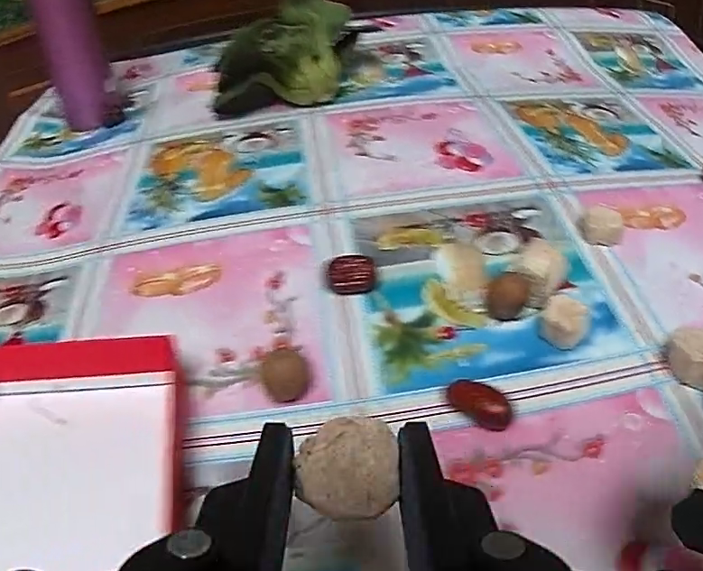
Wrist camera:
> Between the point at x=161, y=87 and the smooth brown nut-like ball at x=285, y=375, how far is it?
42.1 centimeters.
> For the upright purple cylindrical flask at x=62, y=19 and the smooth brown nut-like ball at x=285, y=375, how much farther from the camera is the first?
17.6 centimeters.
> Does the wrinkled dark red date at x=478, y=400 appear closer to the camera than the glossy tablecloth at x=527, y=141 in this picture?
Yes.
> Find which of the point at x=546, y=76 and the point at x=550, y=370 lies farther from the camera.
The point at x=546, y=76.
> In this picture, how far from the camera is the point at x=161, y=87?
52.6 centimeters.
